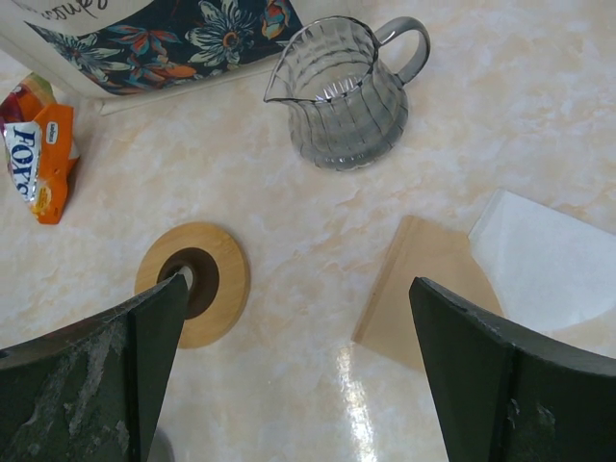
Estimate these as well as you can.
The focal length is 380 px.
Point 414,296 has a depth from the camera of 5.8 in.
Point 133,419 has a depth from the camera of 4.0 in.
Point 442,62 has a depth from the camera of 13.9 in.
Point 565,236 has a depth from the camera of 10.9 in.
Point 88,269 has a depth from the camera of 16.1 in.
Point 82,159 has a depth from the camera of 18.1 in.
